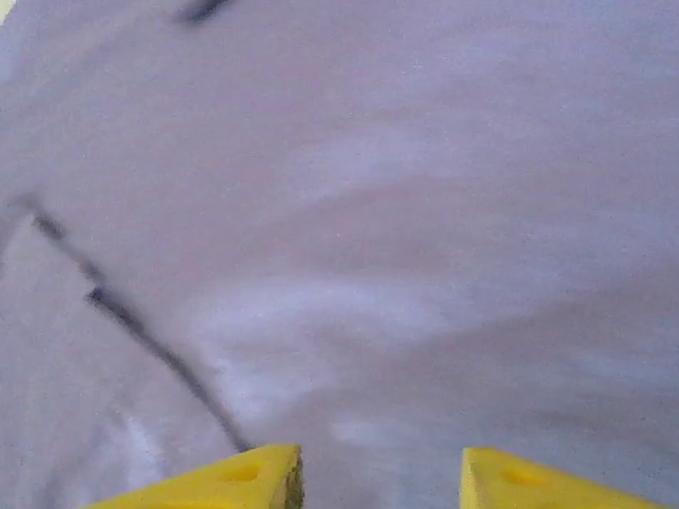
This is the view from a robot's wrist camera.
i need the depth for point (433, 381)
13.6 cm.
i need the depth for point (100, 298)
21.1 cm.
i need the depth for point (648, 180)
11.8 cm.
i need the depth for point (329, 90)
17.0 cm.
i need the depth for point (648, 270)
11.5 cm.
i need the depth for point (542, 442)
12.0 cm.
